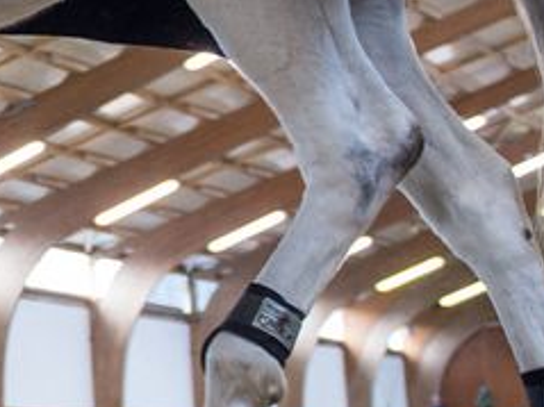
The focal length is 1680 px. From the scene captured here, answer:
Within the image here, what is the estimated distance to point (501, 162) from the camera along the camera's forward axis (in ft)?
12.7

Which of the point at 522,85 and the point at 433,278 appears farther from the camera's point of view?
the point at 433,278

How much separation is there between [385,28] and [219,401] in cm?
121

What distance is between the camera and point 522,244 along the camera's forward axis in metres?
3.77

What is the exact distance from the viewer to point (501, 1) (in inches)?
1041

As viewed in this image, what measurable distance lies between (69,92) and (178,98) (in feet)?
13.5

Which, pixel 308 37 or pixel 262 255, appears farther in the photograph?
pixel 262 255

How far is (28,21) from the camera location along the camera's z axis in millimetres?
4208

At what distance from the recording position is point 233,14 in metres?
3.54

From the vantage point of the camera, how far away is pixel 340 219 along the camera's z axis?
3.46 meters

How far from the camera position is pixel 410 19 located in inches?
1082

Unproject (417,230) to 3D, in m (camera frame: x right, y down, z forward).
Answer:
(3.33, 0.62, 38.39)

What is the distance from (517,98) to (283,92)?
30822mm

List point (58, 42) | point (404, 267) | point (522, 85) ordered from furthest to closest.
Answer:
point (404, 267)
point (522, 85)
point (58, 42)

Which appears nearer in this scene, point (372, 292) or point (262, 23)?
point (262, 23)

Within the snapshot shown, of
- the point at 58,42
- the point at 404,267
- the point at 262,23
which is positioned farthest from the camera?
the point at 404,267

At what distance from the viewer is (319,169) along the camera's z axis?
3481mm

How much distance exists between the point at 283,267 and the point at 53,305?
27.1 m

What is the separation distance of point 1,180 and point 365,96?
25.1 metres

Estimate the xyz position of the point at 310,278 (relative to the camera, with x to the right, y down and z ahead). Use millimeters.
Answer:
(79, 152, 3421)

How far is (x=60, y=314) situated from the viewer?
99.5 feet

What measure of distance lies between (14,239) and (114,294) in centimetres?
371

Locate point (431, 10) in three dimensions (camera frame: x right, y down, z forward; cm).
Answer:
(264, -320, 2767)
